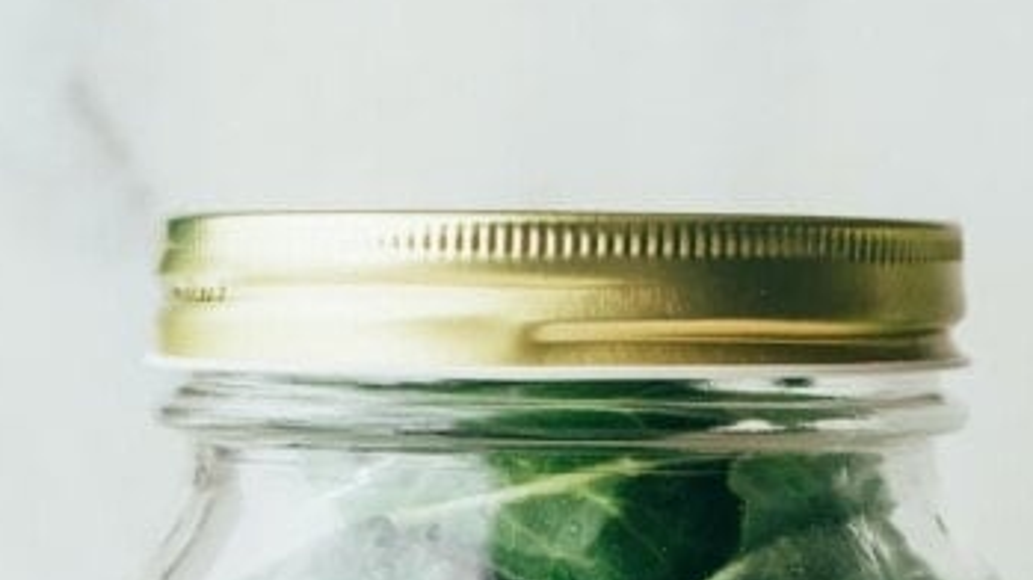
I'd like the distance from the camera to the gold metal jar lid. (in mm) about 555 mm
I'd like the distance from the camera to the surface at column 794, row 454. (in mm) about 585 mm
I'd like the distance from the camera to the surface at column 762, row 362. (in mm) about 564 mm
I'd like the distance from the camera to the surface at column 137, row 474. (in mm) about 689 mm
I'd like the distance from the camera to the surface at column 421, row 273. (in mm) about 556 mm
